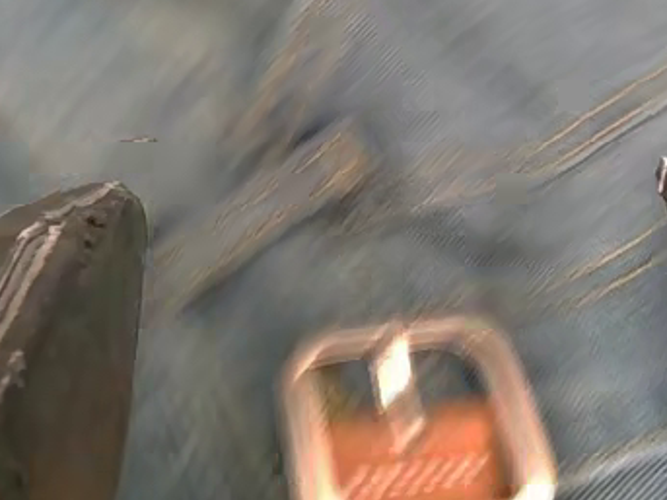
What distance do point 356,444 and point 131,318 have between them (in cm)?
6.3

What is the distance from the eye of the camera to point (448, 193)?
181 millimetres

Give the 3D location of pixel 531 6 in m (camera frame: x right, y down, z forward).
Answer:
(0.056, -0.069, 0.212)

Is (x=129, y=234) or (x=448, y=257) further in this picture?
(x=448, y=257)

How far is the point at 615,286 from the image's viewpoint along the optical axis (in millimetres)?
170

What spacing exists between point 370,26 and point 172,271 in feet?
0.288

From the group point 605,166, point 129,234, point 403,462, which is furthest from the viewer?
point 605,166

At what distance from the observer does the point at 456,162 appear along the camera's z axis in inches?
7.29

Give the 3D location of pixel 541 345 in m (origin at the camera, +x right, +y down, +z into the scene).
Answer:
(0.044, 0.020, 0.163)

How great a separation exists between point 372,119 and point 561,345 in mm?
69

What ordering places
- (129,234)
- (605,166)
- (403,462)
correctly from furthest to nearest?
1. (605,166)
2. (403,462)
3. (129,234)

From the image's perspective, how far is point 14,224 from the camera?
0.077 meters

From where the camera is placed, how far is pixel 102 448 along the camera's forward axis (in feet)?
0.258

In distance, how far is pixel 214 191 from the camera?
0.173 meters

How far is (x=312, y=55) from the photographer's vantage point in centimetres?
19.4

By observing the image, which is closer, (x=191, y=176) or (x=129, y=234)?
(x=129, y=234)

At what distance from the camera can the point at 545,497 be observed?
0.146 m

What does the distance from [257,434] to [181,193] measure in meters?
0.056

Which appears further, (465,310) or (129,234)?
(465,310)

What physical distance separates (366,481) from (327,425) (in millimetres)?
12

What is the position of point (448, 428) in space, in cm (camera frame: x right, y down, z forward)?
(2.2, 3.3, 14.8)

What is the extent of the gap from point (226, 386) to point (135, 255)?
5.9cm

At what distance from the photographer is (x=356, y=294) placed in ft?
0.549
